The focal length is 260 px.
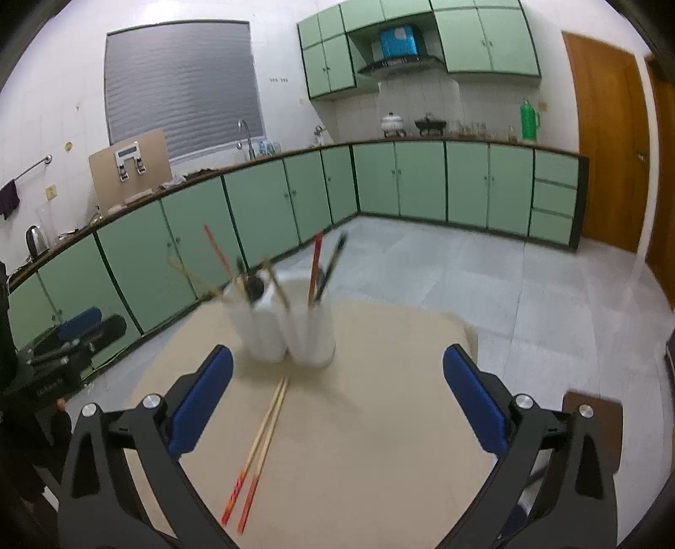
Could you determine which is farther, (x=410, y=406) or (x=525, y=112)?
(x=525, y=112)

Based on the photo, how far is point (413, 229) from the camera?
2.127 meters

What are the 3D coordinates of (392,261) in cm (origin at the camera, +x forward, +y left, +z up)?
(169.5, -35.8, 10.0)

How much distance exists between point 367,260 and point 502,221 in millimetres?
1159

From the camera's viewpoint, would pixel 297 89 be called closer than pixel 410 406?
No

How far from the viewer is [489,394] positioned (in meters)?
0.070

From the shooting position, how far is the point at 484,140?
1.512 meters

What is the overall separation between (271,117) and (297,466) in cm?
264.7

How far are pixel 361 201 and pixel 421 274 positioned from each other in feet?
4.320

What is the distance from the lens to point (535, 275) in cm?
128.6

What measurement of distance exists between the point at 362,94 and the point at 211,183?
2075 mm

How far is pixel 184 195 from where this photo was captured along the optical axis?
127.6cm

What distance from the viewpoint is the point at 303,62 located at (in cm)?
213.9

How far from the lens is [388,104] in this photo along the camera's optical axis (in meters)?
2.296

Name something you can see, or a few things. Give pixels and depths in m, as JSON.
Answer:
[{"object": "beige table", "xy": [380, 422], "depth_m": 0.276}]

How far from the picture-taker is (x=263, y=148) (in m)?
2.118

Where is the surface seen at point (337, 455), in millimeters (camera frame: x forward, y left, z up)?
(244, 1, -205)

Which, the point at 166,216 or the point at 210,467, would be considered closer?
the point at 210,467
